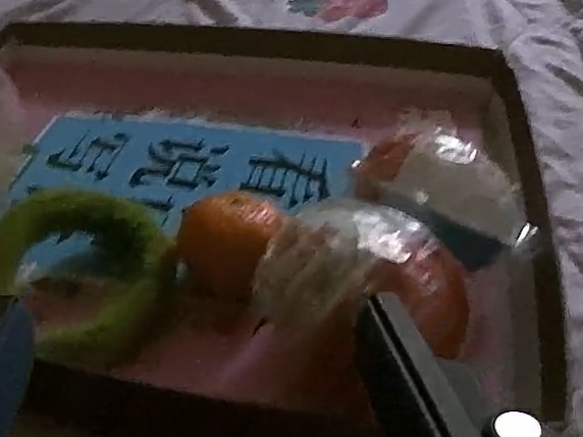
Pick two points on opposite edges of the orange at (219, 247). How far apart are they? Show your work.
Real size: about 3.7 cm
Opposite edges: (202, 287), (245, 191)
Size in the image = sqrt((245 - 202)^2 + (287 - 191)^2) = 105 px
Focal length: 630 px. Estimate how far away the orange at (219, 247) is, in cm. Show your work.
Distance from the camera = focal length * real size / size in the image = 630 * 3.7 / 105 = 22.2 cm
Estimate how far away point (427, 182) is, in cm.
19.2
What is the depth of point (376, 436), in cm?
14.7
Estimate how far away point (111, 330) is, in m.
0.193
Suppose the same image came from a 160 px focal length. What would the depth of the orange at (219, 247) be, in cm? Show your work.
Distance from the camera = focal length * real size / size in the image = 160 * 3.7 / 105 = 5.6 cm
